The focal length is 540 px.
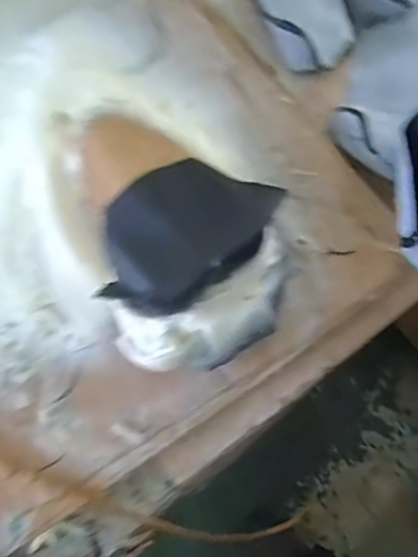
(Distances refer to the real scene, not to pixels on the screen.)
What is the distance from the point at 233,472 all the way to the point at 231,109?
0.88 meters

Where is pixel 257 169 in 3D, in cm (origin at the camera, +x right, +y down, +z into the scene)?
(6.3, -14.2, 69.9)

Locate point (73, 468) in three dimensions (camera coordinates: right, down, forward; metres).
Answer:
(-0.152, 0.215, 0.627)

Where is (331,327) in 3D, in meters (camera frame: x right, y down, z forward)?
(0.149, 0.060, 0.654)

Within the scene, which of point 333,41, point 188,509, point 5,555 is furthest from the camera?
point 188,509

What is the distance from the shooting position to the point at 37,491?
62.3 cm

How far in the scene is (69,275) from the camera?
0.68 meters

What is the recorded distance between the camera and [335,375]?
1.38 metres

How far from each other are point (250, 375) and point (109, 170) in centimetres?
29.4

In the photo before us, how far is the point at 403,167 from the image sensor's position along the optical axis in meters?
0.42

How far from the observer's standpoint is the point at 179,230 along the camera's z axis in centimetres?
55.5

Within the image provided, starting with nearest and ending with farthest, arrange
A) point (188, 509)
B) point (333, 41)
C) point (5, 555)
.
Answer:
point (5, 555) → point (333, 41) → point (188, 509)

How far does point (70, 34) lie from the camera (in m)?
0.78

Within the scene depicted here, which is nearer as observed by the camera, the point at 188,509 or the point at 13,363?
the point at 13,363

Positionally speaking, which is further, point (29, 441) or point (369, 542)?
point (369, 542)

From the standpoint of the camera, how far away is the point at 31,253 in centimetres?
68.0

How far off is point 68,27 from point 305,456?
1059 millimetres

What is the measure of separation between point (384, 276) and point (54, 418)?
0.43 m

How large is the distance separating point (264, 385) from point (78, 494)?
0.808 ft

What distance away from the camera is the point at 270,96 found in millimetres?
737

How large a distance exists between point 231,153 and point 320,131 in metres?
0.13

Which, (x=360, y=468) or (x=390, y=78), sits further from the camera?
(x=360, y=468)

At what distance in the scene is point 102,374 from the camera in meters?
0.65
